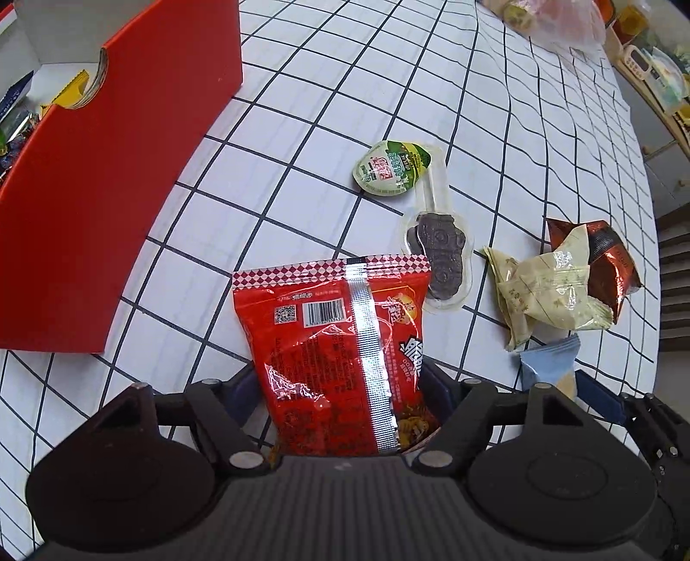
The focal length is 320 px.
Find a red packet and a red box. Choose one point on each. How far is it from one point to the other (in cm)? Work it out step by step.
Red packet: at (331, 345), depth ≈ 12.9 cm
Red box: at (107, 194), depth ≈ 11.2 cm
Difference across the image ≈ 12.0 cm
Depth difference = 12.9 - 11.2 = 1.7 cm
Distance = sqrt(difference across the image^2 + depth difference^2) = sqrt(12.0^2 + 1.7^2) = 12.1 cm
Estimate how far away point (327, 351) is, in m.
0.129
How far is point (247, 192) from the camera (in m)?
0.178
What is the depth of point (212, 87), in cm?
15.7
